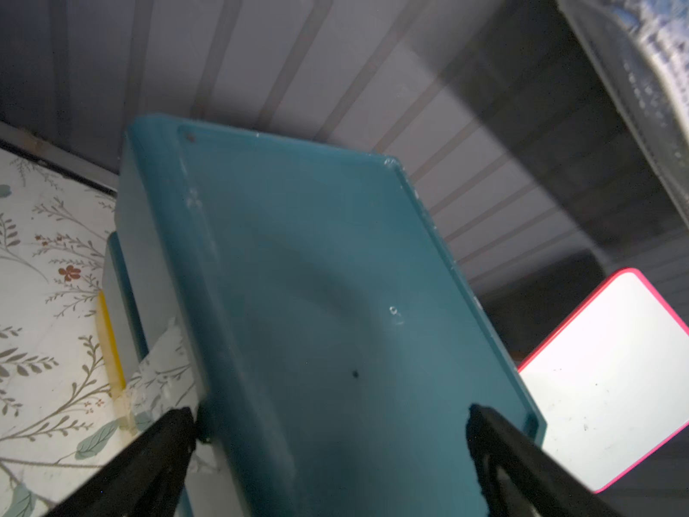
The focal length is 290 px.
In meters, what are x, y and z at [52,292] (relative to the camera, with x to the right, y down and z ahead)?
(-0.250, 0.027, 0.230)

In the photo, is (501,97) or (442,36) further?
(501,97)

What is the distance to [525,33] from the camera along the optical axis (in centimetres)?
23.3

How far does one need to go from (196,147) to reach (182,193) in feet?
0.086

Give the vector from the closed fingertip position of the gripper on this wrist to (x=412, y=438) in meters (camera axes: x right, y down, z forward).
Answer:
(0.035, 0.022, 0.030)

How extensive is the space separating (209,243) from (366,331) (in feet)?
0.256

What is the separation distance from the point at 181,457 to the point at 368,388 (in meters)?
0.071

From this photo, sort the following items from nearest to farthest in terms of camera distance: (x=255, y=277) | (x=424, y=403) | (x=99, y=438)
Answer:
(x=255, y=277)
(x=424, y=403)
(x=99, y=438)

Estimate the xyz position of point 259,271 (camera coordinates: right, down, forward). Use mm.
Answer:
(-34, 5, 113)

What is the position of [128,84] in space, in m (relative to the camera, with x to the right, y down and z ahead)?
(-0.200, -0.151, 0.253)

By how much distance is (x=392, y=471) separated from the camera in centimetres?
11.3

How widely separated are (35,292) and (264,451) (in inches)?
10.69

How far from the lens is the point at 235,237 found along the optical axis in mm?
113

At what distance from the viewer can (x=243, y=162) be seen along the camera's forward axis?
13.4cm

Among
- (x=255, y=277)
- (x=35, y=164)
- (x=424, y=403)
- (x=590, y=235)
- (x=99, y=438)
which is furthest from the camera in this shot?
(x=590, y=235)

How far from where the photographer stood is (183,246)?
3.91 inches

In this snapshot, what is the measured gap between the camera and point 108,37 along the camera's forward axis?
225mm

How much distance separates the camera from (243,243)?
114mm

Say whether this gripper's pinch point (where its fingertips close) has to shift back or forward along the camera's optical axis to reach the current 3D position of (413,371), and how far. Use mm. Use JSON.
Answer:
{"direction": "forward", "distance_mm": 49}

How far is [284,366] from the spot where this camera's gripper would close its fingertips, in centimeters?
2.2

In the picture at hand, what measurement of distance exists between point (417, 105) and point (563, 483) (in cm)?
27.7

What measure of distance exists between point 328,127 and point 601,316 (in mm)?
407

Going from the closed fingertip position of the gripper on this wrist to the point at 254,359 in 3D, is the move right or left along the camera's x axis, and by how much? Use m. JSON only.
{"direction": "left", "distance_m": 0.025}

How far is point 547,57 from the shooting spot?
24.6 centimetres

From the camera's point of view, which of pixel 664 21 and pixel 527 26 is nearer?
pixel 664 21

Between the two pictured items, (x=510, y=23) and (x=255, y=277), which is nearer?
(x=255, y=277)

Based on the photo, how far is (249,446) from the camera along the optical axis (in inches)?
3.34
